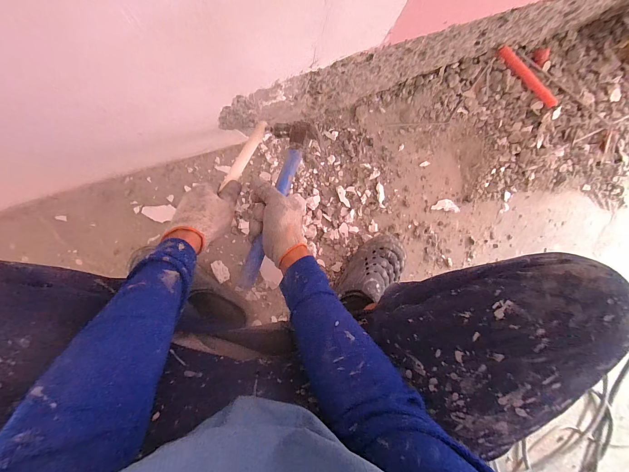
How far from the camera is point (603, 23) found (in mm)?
738

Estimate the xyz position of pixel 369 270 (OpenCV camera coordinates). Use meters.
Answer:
(0.125, 0.078, 0.607)

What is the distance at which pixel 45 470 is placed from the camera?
0.20 meters

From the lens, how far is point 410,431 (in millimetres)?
259

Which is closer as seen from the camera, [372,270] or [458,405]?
[458,405]

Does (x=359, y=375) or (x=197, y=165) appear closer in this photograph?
(x=359, y=375)

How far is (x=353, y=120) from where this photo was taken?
65.7cm

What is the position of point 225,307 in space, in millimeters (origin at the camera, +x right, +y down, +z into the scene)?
(-186, 149, 563)

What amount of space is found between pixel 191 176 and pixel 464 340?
61.3cm

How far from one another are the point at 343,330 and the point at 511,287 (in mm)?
202

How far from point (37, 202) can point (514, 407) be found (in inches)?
35.86

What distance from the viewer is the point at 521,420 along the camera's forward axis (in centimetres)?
28.3

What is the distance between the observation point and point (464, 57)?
630 mm

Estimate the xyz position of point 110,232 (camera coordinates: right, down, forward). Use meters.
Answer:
(-0.464, -0.008, 0.610)

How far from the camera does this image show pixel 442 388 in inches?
12.28

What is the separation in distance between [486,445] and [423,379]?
0.09 m

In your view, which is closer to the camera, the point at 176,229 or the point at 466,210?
the point at 176,229

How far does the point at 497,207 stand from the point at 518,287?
0.51m

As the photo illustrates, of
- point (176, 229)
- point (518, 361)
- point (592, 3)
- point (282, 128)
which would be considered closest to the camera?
point (518, 361)

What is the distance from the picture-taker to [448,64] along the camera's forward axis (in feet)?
2.10

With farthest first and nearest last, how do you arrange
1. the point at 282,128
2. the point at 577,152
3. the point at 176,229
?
the point at 577,152
the point at 282,128
the point at 176,229

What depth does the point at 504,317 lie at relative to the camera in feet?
0.97

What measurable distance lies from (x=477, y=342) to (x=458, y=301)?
0.05m
